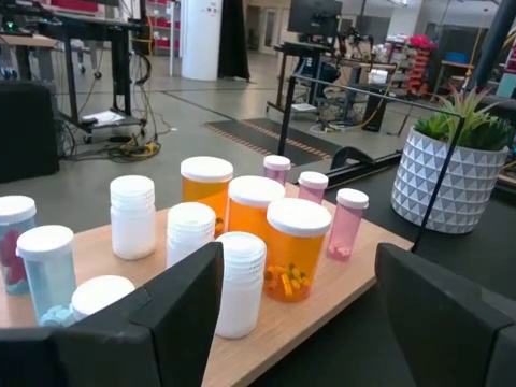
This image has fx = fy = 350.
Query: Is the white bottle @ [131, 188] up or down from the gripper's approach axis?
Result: down
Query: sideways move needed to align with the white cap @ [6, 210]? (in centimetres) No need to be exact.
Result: left: 18 cm
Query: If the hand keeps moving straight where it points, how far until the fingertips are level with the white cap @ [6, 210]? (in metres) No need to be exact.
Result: ~0.11 m
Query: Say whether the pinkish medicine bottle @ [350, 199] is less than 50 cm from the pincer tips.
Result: yes
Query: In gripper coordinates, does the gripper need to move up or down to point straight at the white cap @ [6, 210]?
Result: down
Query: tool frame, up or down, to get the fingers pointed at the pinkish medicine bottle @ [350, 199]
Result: down
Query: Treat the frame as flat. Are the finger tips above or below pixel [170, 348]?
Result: above
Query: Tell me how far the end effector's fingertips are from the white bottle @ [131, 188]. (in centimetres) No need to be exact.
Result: ~19 cm
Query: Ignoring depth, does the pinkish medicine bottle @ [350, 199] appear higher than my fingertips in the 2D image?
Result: yes
